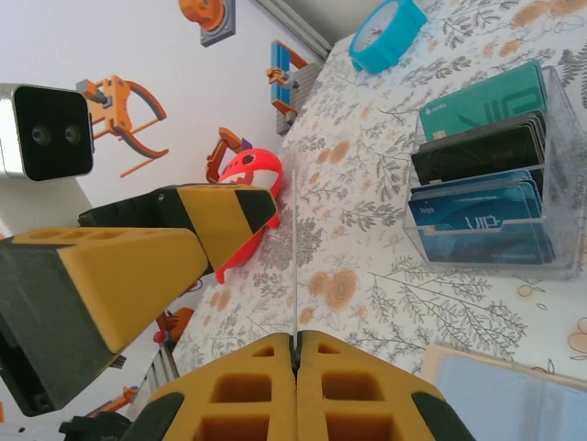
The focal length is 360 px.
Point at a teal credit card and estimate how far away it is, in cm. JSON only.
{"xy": [515, 92], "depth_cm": 23.6}
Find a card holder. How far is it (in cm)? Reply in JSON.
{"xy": [557, 230], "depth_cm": 21.3}
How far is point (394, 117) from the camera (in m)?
0.452
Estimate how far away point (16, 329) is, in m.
0.116
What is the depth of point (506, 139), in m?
0.229
